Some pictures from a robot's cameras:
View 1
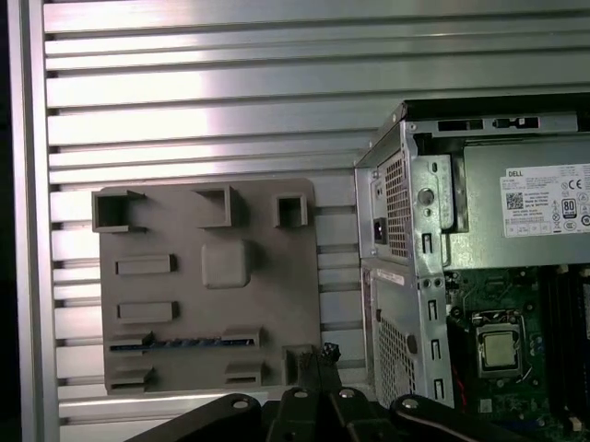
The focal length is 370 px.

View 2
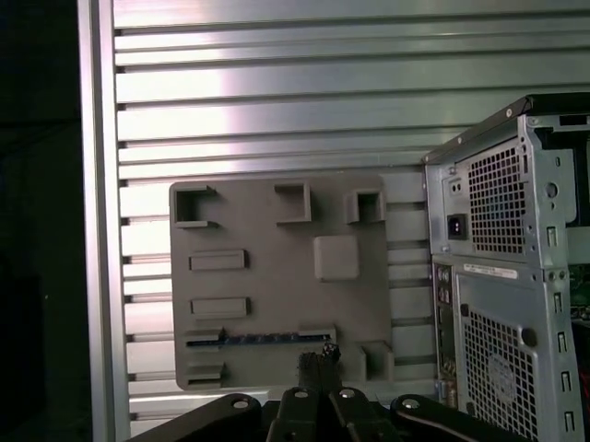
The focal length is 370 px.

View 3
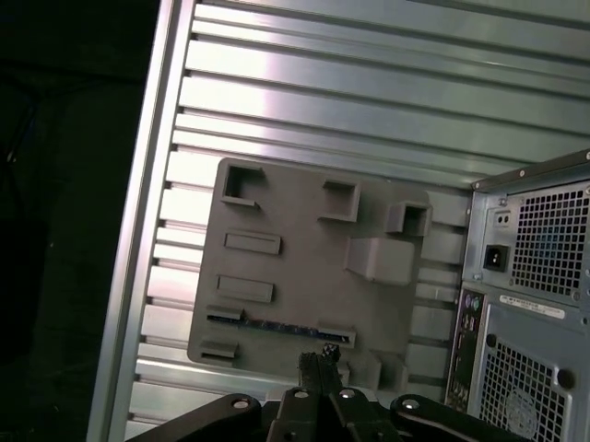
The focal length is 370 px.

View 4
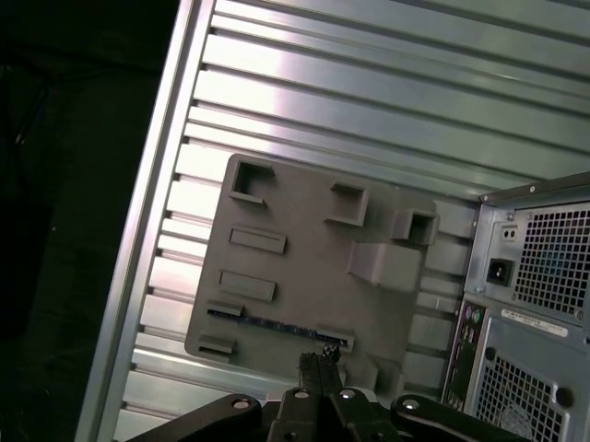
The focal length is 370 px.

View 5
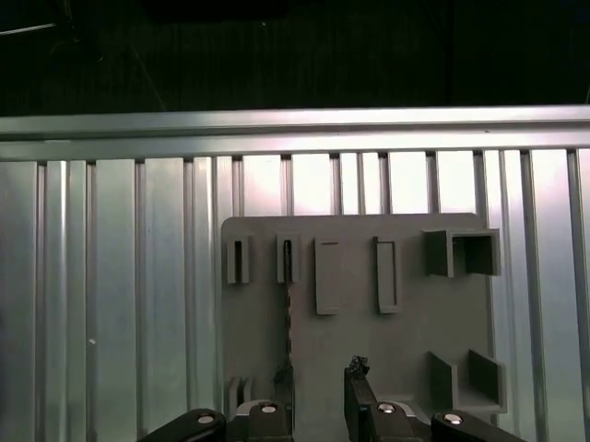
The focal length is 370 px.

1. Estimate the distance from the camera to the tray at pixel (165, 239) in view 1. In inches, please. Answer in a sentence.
The depth of the tray at pixel (165, 239) in view 1 is 14.5 inches.
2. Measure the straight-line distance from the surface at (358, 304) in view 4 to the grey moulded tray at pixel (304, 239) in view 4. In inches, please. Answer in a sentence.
Taking depth into account, the surface at (358, 304) in view 4 and the grey moulded tray at pixel (304, 239) in view 4 are 3.3 inches apart.
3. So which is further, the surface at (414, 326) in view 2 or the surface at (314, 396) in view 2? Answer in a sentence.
When the surface at (414, 326) in view 2 and the surface at (314, 396) in view 2 are compared by camera distance, the farther is the surface at (414, 326) in view 2.
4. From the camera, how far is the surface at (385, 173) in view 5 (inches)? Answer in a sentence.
From the lens, the surface at (385, 173) in view 5 is about 11.8 inches away.
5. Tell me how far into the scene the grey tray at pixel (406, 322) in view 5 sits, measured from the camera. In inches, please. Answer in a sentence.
From where the picture was taken, the grey tray at pixel (406, 322) in view 5 is about 11.3 inches away.
